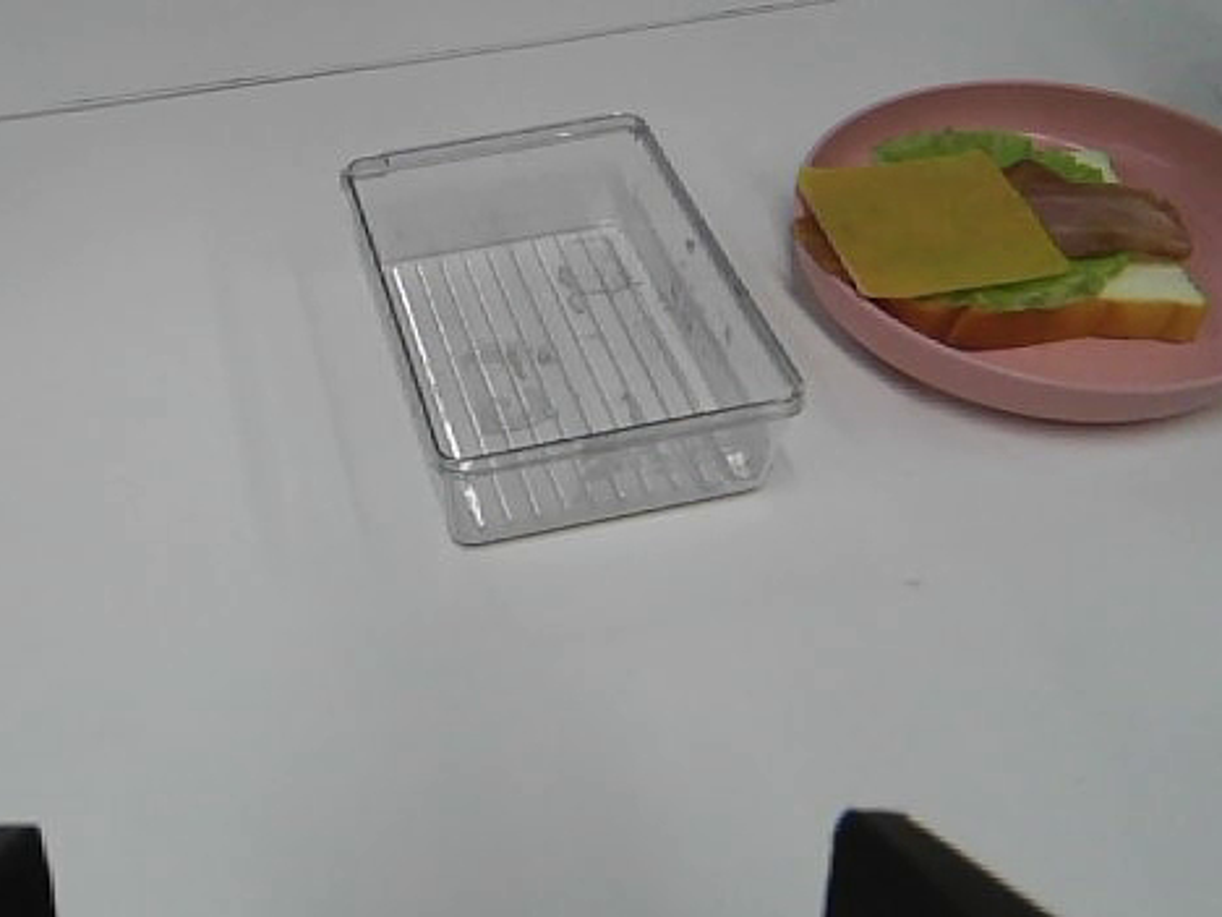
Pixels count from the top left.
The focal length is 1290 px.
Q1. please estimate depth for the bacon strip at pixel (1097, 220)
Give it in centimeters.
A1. 52.8 centimeters

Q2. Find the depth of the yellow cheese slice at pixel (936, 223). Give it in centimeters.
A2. 52.9 centimeters

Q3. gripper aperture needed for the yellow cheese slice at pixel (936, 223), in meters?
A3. 0.085 meters

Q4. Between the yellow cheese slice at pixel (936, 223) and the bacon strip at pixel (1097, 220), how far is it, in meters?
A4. 0.065 meters

